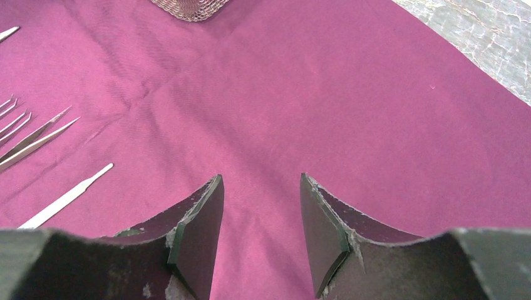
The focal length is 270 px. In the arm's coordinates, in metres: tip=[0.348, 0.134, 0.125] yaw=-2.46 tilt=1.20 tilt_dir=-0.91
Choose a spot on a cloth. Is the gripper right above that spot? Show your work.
Cloth: pixel (272, 92)
Where the gripper would land: (257, 205)
Gap right in the picture ≈ 0.015 m
Gap up in the picture ≈ 0.120 m
Picture right, in the arm's axes = (cos(yaw), sin(yaw)) = (cos(-2.46), sin(-2.46)) = (-0.777, -0.630)
Picture up, in the arm's axes = (-sin(yaw), cos(yaw)) = (0.630, -0.777)
Move = gap right × picture right + gap up × picture up = 0.015 × (-0.777, -0.630) + 0.120 × (0.630, -0.777) = (0.064, -0.103) m
Goal = tip + move = (0.348, 0.134) + (0.064, -0.103) = (0.412, 0.031) m
Length of the move = √(0.064² + (-0.103)²) = 0.121 m
Lined up (within 0.02 m)? 0.121 ≥ 0.02, so no
